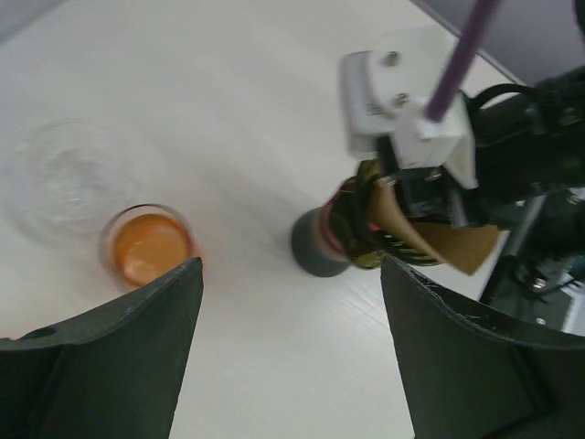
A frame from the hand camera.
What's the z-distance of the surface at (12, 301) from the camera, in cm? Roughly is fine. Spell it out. Thirty-seven centimetres
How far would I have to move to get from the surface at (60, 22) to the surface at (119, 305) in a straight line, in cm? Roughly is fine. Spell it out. Fifty-three centimetres
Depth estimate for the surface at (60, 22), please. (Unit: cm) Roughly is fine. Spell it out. Forty-six centimetres
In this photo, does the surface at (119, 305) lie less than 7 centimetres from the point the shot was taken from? No
